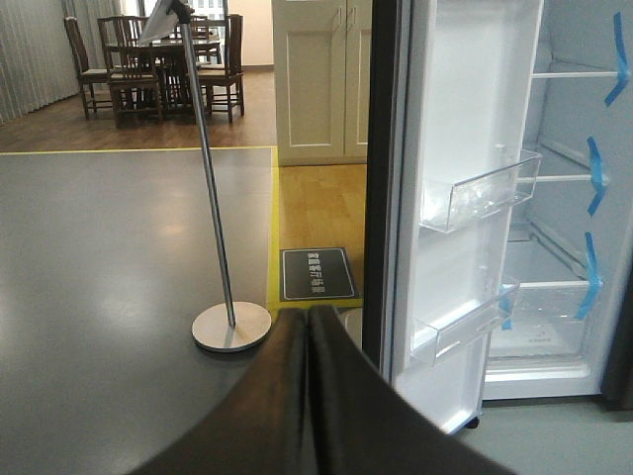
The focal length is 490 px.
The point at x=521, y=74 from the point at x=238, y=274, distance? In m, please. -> 1.437
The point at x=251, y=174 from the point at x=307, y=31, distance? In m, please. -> 1.003
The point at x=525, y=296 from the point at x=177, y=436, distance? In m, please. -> 0.954
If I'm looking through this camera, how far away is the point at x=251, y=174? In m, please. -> 3.320
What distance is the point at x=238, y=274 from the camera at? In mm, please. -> 2048
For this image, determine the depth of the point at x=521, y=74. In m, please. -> 0.872
